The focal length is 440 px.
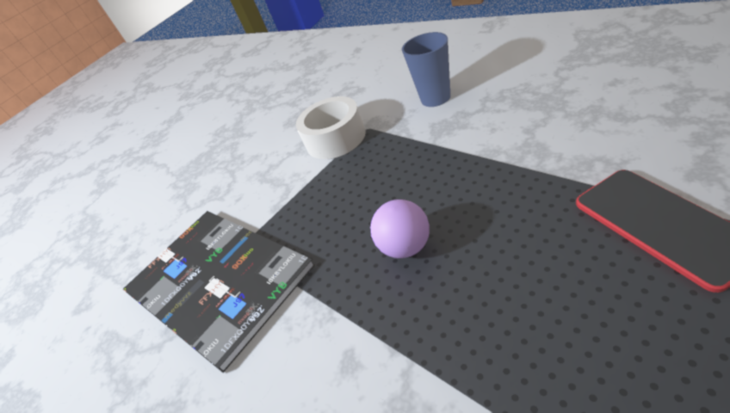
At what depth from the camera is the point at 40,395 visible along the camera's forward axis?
1.741ft

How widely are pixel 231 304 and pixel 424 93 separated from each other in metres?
0.43

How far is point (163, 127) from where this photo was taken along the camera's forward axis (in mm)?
967

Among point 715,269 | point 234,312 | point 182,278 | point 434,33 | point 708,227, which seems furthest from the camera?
point 434,33

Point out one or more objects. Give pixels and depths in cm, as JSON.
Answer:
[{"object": "ball", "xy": [399, 228], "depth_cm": 46.9}, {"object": "book", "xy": [219, 286], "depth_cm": 55.3}, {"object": "cup", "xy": [429, 67], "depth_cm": 66.2}]

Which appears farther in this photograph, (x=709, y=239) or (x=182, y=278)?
(x=182, y=278)

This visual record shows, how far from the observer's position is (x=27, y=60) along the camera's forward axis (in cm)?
134.7

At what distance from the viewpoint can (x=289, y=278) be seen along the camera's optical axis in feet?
1.73

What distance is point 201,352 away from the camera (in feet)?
1.60

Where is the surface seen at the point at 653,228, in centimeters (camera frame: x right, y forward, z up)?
(28.8, 43.8, -2.2)

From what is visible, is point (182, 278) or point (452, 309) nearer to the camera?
point (452, 309)

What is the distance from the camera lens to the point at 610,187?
48.9 cm

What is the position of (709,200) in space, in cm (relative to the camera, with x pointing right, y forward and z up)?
(35.6, 45.3, 0.6)

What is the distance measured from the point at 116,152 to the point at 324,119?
1.671 ft

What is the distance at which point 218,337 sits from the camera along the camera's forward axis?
496mm

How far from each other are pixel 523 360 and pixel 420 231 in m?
0.16

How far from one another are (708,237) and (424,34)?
47.0 centimetres

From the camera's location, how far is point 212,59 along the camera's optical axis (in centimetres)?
118.3
